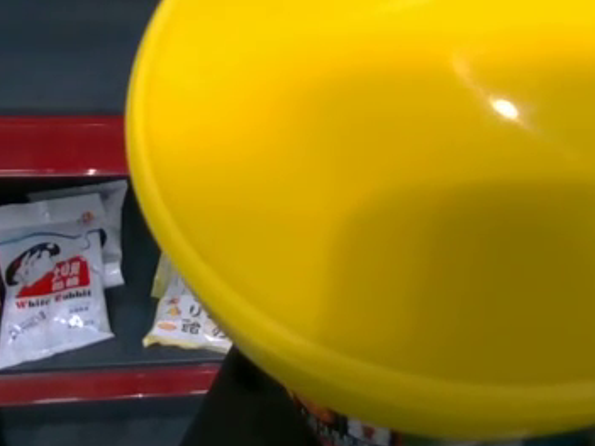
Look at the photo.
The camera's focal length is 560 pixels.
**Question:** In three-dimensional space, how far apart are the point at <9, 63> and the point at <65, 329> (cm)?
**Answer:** I'd say 41.3 centimeters.

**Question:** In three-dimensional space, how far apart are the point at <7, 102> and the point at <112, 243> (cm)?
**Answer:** I'd say 43.3 centimeters.

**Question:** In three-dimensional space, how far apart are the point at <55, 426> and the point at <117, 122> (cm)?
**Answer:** I'd say 90.6 centimeters.

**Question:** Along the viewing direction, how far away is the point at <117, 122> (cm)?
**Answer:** Roughly 38.8 centimeters from the viewpoint.

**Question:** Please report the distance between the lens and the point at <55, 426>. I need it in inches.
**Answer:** The camera is 43.4 inches from the point at <55, 426>.

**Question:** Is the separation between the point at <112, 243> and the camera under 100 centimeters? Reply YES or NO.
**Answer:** YES

